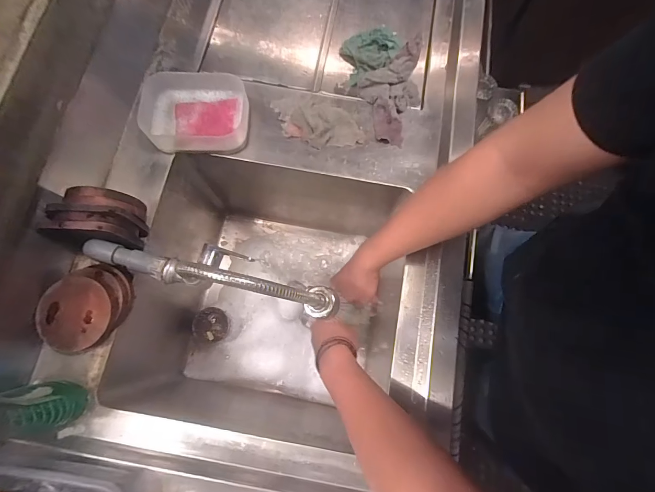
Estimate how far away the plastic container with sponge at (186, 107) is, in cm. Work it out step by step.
Endpoints: (137, 112), (249, 112)
Real span ≈ 18.4 cm
Span in pixels = 249 − 137 = 112 px
Focal length ≈ 340 px
Distance = focal length × real span / span in pixels = 340 × 18.4 / 112 = 55.9 cm
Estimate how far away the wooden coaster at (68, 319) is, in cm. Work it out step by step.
Endpoints: (71, 274), (71, 354)
Real span ≈ 10.8 cm
Span in pixels = 354 − 274 = 80 px
Distance = focal length × real span / span in pixels = 340 × 10.8 / 80 = 45.9 cm
